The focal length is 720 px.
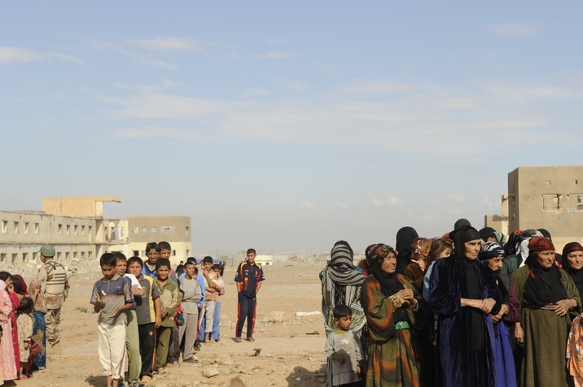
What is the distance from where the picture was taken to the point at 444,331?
18.4ft

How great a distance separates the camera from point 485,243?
22.4ft

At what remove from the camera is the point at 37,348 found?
10.1 meters

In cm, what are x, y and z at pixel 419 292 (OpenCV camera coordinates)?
(110, 85, 612)

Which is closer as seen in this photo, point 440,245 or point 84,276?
point 440,245

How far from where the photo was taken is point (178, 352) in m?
10.3

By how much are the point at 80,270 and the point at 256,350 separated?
129ft

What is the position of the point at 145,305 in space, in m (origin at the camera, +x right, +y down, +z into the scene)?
(-1.86, 1.43, 9.04)

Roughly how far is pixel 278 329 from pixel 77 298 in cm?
1234

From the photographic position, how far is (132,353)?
8710 mm

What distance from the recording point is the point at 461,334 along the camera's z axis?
5.52m

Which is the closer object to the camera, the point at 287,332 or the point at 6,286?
the point at 6,286

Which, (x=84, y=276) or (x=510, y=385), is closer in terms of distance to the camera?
(x=510, y=385)

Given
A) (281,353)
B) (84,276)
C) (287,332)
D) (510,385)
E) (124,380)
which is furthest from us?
(84,276)

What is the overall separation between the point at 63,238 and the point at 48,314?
146 ft

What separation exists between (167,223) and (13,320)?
5291 centimetres

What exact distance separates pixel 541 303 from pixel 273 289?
26.6 meters

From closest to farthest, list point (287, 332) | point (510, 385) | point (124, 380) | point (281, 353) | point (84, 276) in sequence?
point (510, 385), point (124, 380), point (281, 353), point (287, 332), point (84, 276)

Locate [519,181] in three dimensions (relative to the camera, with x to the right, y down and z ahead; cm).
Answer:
(695, -35, 2182)

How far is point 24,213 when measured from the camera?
155ft

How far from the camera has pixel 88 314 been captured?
20.5 m

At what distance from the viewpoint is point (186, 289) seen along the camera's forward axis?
10.5 meters

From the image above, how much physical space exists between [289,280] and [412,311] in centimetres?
3551
